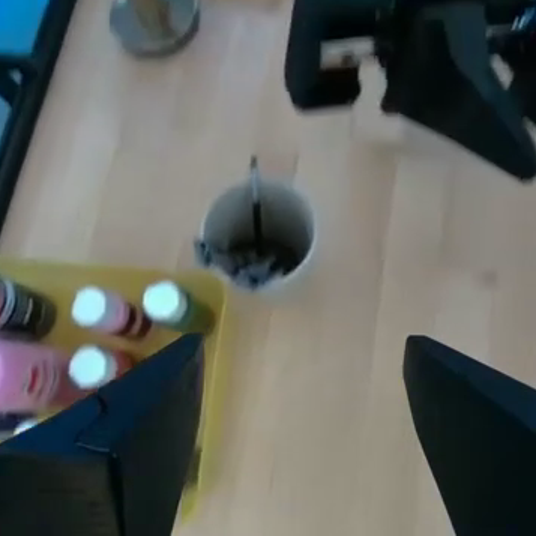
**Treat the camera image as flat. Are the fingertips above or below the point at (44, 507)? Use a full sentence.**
In the camera image, the fingertips are above the point at (44, 507).

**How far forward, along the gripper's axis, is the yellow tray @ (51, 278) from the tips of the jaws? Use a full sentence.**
Along where the gripper points, the separation between its tips and the yellow tray @ (51, 278) is 32.9 centimeters.

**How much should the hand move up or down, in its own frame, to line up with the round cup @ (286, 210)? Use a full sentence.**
The gripper's vertical error to the round cup @ (286, 210), expressed in its own frame, is 2.8 centimeters down.

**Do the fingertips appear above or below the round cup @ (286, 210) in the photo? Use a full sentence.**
The fingertips appear below the round cup @ (286, 210) in the photo.

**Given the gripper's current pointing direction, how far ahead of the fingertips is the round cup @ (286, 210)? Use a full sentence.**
The along-axis distance from the fingertips to the round cup @ (286, 210) works out to 26.5 centimeters.

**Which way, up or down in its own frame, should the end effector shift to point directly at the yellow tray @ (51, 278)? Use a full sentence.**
In the gripper's own frame, the vertical direction toward the yellow tray @ (51, 278) is down.

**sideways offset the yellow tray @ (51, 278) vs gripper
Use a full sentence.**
With respect to the gripper tips, the lateral displacement of the yellow tray @ (51, 278) is 20.6 centimeters left.

